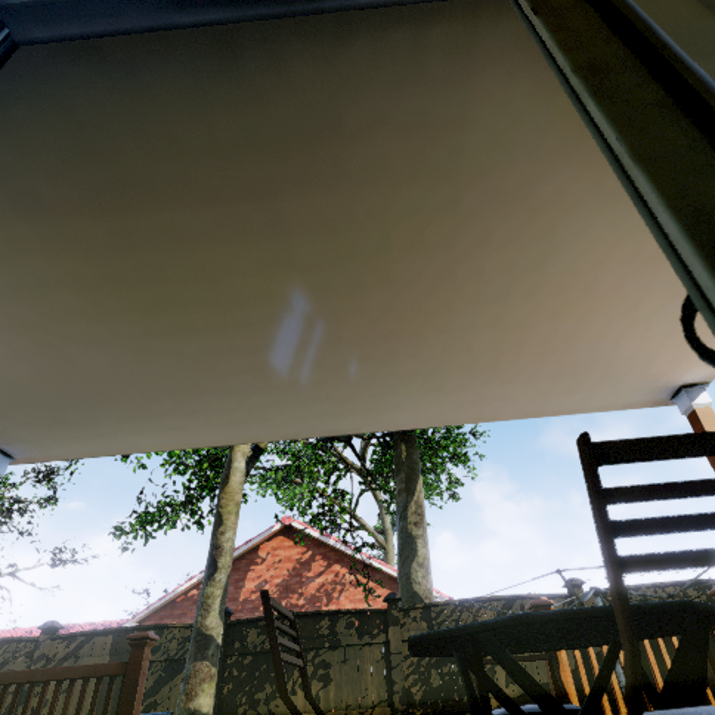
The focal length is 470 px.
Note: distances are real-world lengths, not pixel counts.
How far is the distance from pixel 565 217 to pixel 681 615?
5.80ft

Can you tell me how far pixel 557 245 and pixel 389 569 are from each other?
1565 cm

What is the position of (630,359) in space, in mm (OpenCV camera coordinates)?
(1958, 21, 3318)

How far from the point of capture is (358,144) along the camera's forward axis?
2019 millimetres

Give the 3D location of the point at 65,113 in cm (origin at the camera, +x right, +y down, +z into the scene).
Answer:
(-110, -92, 189)

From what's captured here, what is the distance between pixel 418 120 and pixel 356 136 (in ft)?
0.85

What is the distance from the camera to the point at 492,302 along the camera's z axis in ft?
9.17

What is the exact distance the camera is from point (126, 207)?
7.28 feet

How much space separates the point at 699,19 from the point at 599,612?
137cm

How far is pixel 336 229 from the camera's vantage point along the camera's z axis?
7.72 ft

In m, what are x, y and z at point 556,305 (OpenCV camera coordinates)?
(1.21, -0.31, 2.84)

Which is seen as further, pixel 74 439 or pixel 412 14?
pixel 74 439

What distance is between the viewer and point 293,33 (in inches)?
67.1

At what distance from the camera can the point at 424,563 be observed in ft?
37.4

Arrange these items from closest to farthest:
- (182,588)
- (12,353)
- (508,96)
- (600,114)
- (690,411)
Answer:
(600,114), (508,96), (12,353), (690,411), (182,588)

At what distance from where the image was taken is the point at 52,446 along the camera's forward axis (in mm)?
3949

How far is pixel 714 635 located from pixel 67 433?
4.65m

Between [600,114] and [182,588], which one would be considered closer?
[600,114]

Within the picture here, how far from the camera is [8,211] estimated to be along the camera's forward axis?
87.4 inches

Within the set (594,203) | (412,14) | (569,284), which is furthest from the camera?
(569,284)

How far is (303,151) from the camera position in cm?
204

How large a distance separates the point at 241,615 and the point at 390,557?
80.1 feet
